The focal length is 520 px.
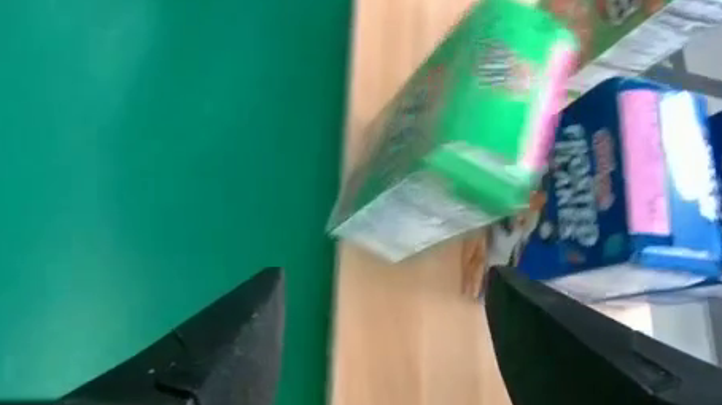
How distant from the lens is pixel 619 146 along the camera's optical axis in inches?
7.34

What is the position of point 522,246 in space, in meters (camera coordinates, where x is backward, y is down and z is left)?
(-0.232, 0.020, -0.071)

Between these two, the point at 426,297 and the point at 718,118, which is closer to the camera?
the point at 718,118

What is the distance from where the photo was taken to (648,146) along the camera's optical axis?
0.182 meters

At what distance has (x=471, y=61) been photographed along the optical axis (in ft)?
0.556

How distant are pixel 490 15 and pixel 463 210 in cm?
6.6

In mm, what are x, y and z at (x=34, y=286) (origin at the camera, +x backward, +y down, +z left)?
(-259, 43, 167)

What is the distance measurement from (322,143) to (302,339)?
0.120 meters

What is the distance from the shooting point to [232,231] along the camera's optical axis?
29.7cm

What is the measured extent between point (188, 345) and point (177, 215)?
0.234m

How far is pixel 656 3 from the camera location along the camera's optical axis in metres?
0.259

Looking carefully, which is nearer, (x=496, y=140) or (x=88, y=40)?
(x=496, y=140)

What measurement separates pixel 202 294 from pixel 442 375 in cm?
13.5

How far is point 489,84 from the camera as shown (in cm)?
16.5

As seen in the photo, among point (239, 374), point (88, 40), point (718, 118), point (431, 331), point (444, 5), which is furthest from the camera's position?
point (444, 5)

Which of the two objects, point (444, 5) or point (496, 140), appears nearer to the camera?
point (496, 140)

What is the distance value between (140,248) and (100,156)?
0.189 ft

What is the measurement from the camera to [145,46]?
0.313 metres

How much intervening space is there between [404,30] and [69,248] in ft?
0.746

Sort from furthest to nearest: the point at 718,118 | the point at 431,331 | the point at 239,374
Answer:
the point at 431,331
the point at 718,118
the point at 239,374

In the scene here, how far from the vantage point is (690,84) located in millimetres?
1679

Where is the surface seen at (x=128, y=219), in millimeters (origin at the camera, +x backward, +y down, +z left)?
(-282, 10, 128)

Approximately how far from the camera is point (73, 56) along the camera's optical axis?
0.979 ft
